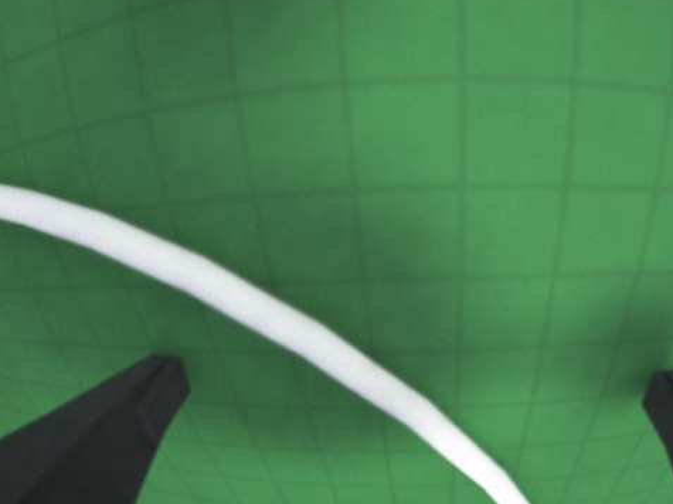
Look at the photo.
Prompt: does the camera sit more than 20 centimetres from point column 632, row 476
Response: No.

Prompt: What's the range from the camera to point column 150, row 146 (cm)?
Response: 7.2 centimetres.

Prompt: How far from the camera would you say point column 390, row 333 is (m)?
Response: 0.083 metres.

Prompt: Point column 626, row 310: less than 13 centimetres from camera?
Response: Yes.

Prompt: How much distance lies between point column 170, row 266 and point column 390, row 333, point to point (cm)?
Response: 4.2 centimetres.

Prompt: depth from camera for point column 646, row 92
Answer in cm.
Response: 5.3 centimetres.

